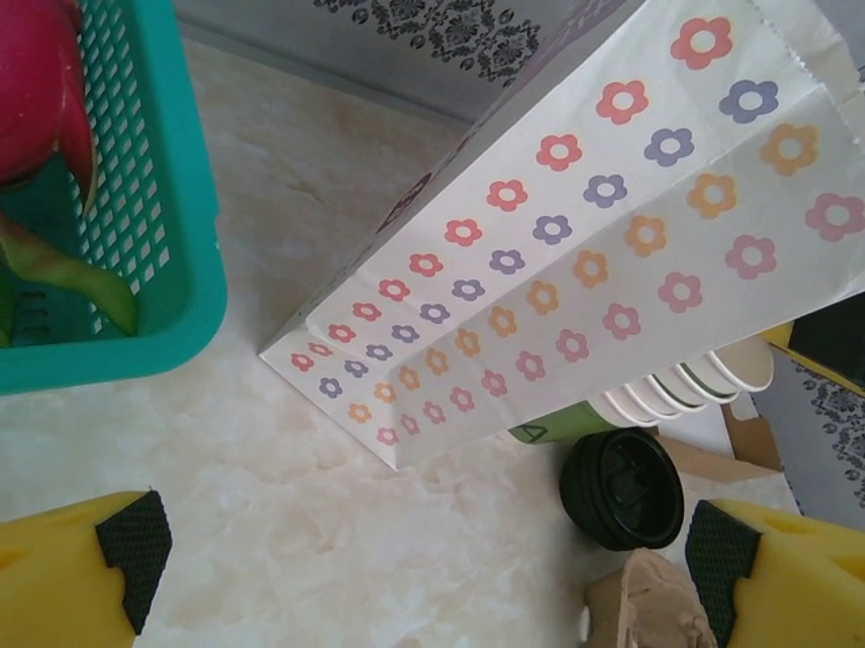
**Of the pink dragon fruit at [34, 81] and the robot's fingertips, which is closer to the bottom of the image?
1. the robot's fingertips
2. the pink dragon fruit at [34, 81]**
1

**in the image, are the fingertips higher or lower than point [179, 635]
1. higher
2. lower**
1

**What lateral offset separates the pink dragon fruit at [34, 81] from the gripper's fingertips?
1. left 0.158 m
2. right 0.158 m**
1

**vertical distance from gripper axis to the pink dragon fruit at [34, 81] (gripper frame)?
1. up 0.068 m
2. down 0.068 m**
1

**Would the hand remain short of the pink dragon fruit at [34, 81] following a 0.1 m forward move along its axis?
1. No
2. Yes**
2

